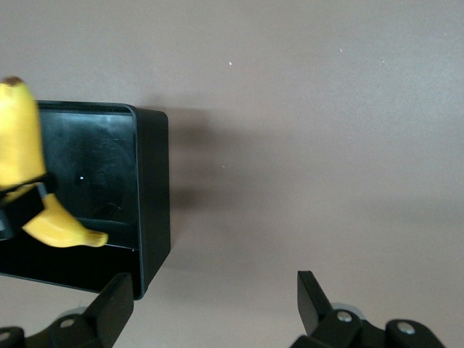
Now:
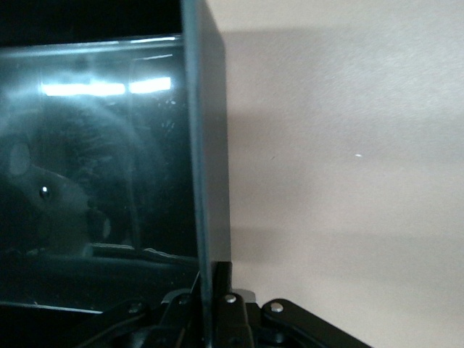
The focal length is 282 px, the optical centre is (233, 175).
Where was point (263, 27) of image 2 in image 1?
[183, 106]
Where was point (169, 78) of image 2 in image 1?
hidden
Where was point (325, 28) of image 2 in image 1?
[209, 107]
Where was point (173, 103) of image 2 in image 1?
hidden
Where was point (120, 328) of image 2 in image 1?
on the gripper
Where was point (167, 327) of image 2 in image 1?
on the gripper
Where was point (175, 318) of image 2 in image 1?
on the gripper
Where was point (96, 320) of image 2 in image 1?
on the gripper
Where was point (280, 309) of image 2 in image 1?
on the gripper
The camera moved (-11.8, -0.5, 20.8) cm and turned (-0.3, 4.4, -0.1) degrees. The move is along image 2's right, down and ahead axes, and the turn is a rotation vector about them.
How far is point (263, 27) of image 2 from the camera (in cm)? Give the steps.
In image 1: (183, 106)
Lens distortion: small
Corrected for the turn = (183, 106) rotated by (0.3, -4.4, 0.1) degrees = (160, 103)
Disparity in x = 160 - 263 = -103 px
Pixels from centre = 160 - 233 = -73 px
Depth = (focal length * move right - pixels from centre * move ahead) / disparity = (282 * (-11.8) - (-73) * 20.8) / (-103) = (-3327.6 - (-1518.4)) / (-103) = -1809.2 / (-103) = 17.6 cm
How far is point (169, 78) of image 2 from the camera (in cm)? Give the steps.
In image 1: hidden, so can't triangulate
Estimated depth: about 19.5 cm
